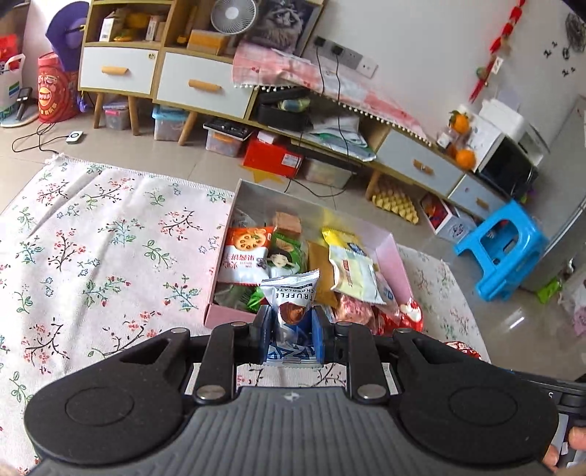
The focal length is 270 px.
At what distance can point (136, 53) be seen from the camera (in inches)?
26.75

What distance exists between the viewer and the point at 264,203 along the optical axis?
0.374 metres

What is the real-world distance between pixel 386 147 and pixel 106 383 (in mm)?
1153

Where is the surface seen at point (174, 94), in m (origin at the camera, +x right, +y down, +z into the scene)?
(-0.431, -0.574, 0.829)

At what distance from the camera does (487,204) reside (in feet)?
3.940

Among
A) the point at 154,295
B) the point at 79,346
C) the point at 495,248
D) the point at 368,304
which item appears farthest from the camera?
the point at 495,248

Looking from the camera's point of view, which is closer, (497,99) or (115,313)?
(115,313)

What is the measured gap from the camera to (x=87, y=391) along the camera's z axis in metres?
0.048

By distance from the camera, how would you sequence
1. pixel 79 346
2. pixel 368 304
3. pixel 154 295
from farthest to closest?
pixel 368 304, pixel 154 295, pixel 79 346

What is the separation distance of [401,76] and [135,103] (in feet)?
3.882

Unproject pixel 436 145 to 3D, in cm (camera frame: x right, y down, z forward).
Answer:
(65.6, -46.4, 103.6)

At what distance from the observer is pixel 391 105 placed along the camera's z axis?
3.143 ft

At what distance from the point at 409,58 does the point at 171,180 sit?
1218 mm

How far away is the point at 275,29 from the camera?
0.861m

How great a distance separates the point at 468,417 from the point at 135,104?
1.219 meters

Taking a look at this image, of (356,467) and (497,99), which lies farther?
(497,99)

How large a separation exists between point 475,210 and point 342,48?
1.069m

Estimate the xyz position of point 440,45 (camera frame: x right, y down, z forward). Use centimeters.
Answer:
(71.3, -96.6, 87.2)

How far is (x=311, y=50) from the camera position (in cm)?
93.5

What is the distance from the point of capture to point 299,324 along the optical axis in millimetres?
134

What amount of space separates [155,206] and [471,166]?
4.288 ft

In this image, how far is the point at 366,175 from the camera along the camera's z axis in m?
1.289

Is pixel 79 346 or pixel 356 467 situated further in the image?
pixel 79 346
